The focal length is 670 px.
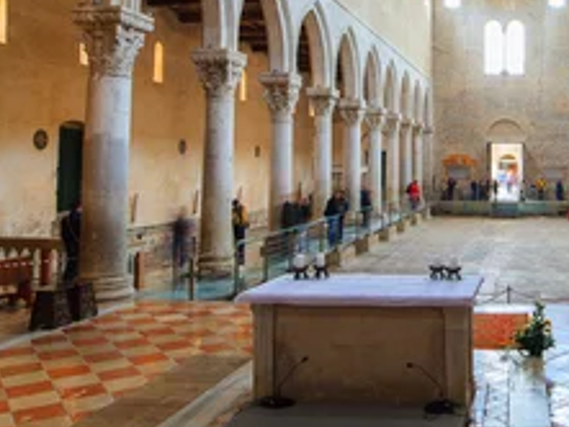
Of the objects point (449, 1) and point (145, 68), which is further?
point (449, 1)

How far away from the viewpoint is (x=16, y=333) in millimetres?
9618

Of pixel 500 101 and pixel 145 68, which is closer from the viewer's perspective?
pixel 145 68

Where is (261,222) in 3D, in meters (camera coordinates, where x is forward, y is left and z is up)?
(25.19, 0.58, -0.25)

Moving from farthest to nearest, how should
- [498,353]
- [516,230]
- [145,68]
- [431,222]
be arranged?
[431,222]
[516,230]
[145,68]
[498,353]

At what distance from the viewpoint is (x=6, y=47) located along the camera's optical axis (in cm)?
1518

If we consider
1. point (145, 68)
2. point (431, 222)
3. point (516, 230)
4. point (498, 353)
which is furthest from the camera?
point (431, 222)

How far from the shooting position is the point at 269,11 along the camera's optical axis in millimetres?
15303

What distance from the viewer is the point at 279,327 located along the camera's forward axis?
549 cm

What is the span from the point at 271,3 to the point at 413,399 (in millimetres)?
11729

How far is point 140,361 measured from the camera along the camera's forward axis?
790 cm

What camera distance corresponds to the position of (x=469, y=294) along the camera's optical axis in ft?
16.2

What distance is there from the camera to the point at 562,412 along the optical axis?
535 centimetres

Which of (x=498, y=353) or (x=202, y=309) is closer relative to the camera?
(x=498, y=353)

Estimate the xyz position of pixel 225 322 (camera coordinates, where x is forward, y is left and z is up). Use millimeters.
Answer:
(9598, 649, -1396)

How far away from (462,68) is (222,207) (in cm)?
2428

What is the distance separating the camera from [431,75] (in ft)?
112

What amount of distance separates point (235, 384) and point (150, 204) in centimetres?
1406

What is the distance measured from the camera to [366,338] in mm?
5253

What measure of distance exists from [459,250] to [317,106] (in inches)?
214

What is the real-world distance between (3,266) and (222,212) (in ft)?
11.8

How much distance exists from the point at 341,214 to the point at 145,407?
446 inches

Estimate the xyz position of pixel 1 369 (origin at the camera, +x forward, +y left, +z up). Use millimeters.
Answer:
(7935, 2623, -1482)
